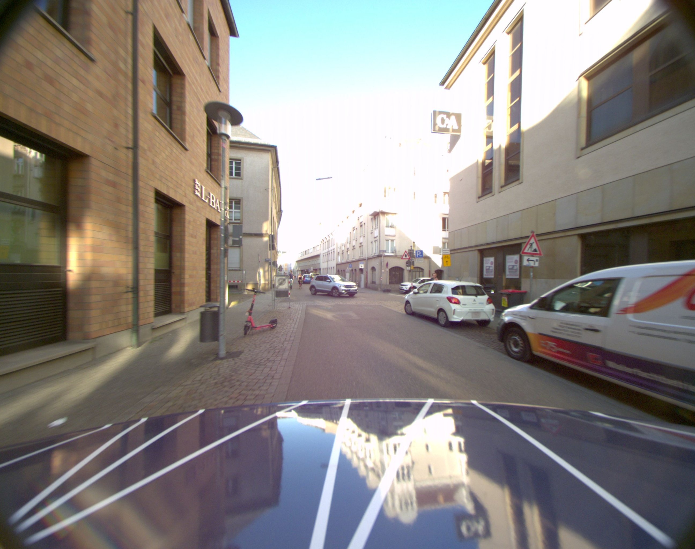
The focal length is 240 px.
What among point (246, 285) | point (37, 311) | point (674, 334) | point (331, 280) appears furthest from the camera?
point (246, 285)

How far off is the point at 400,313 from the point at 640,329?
28.7ft

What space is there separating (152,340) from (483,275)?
1198 centimetres

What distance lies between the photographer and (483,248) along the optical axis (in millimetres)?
10506

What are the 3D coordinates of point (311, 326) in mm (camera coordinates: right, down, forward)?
(-1228, 1604, 8011)

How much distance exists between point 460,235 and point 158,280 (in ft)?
40.6

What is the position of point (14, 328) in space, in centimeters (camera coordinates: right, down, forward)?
(-477, 73, 348)

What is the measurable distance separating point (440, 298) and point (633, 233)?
460 cm

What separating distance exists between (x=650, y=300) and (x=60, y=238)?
8.38 m

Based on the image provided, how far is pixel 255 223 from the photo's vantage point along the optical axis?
22.1 metres

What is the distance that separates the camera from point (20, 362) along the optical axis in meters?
3.56

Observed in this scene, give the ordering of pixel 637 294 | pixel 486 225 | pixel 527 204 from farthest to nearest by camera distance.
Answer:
pixel 486 225, pixel 527 204, pixel 637 294

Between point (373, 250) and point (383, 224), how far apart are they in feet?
10.1

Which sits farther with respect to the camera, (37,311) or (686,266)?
(686,266)

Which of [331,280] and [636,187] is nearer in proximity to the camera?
[636,187]

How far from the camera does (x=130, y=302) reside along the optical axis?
15.7 ft

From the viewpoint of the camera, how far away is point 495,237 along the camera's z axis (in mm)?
9915

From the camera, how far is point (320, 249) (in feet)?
205

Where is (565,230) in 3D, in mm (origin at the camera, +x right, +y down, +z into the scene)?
(6326, -1360, 7119)

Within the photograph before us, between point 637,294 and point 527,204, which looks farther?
point 527,204

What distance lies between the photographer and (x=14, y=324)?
3502mm

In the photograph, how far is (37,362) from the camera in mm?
3644

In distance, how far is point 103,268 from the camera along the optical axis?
4465 millimetres
